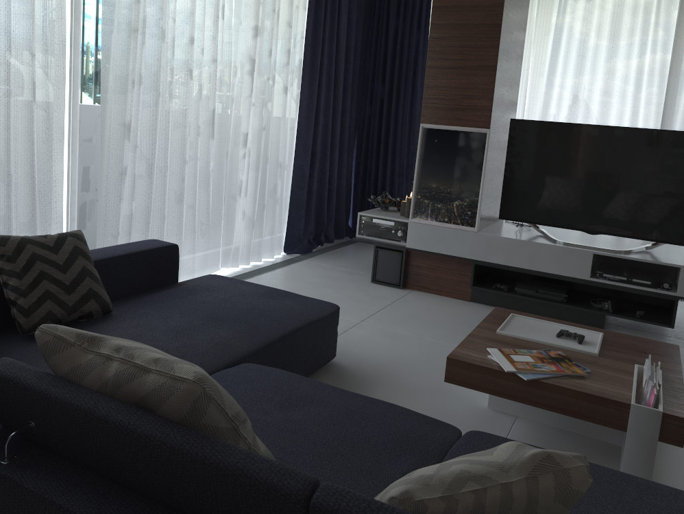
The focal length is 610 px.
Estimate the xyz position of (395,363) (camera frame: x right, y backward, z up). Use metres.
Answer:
(0.27, -3.11, -0.53)

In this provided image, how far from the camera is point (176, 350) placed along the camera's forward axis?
2.20 m

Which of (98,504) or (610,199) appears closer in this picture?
(98,504)

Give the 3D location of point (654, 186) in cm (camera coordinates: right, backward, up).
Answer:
(196, -376, 44)

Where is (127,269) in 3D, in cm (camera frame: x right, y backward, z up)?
(-99, -281, -6)

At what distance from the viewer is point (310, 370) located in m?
2.79

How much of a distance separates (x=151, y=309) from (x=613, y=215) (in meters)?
2.92

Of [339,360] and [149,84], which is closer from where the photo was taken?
[339,360]

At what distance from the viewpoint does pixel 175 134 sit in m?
3.79

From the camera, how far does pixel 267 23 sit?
4.36 m

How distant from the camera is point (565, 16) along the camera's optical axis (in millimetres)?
5034

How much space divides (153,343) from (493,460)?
4.78ft

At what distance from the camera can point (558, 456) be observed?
110 cm

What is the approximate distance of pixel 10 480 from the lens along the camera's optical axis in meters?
1.24

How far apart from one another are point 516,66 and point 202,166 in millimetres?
2422

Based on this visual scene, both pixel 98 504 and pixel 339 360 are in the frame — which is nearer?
pixel 98 504

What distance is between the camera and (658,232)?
150 inches

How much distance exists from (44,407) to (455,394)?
1.94 metres

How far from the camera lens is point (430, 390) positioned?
2.84m

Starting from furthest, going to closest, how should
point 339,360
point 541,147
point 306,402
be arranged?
point 541,147, point 339,360, point 306,402

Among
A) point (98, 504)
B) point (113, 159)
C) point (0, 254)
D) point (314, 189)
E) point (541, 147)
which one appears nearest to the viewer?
point (98, 504)

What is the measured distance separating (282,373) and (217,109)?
8.04 feet

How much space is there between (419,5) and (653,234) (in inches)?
119
